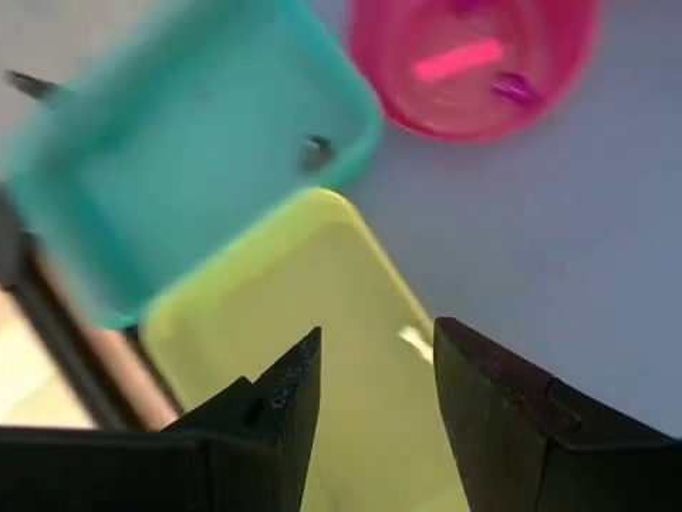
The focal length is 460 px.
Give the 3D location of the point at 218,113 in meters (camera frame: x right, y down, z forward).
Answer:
(-0.080, -0.093, 0.296)

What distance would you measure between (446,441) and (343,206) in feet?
0.50

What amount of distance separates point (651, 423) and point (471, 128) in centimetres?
18.8

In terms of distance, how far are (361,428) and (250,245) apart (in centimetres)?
13.3

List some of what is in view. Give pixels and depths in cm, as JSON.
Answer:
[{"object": "teal bin", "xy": [185, 135], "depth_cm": 30.0}, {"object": "yellow bin", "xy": [290, 307], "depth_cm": 28.6}]

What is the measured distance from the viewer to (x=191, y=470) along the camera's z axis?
0.03m

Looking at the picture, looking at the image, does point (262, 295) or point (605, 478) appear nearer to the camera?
point (605, 478)

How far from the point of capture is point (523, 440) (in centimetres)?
6.6

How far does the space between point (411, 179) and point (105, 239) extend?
0.659 ft

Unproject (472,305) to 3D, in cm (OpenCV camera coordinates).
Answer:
(7.6, 2.8, 26.9)

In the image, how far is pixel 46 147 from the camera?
270 mm

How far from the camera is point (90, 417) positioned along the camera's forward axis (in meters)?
0.29

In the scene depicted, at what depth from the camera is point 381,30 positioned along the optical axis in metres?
0.27

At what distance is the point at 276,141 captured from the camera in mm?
289

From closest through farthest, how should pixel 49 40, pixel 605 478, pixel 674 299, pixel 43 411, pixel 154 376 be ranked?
pixel 605 478, pixel 674 299, pixel 154 376, pixel 43 411, pixel 49 40

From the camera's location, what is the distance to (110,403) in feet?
0.96

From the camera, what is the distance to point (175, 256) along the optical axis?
301 mm

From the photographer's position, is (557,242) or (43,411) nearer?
(557,242)
